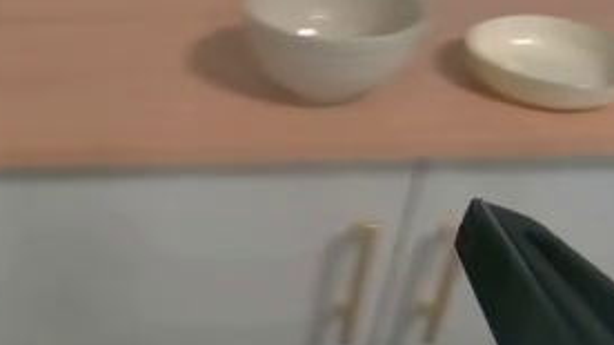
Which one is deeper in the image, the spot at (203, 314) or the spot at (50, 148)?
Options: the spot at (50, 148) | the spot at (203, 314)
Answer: the spot at (203, 314)
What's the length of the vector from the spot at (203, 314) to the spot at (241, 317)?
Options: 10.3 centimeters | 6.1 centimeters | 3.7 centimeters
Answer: 3.7 centimeters
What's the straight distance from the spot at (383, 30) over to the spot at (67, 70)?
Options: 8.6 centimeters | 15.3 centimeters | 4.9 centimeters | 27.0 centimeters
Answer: 27.0 centimeters
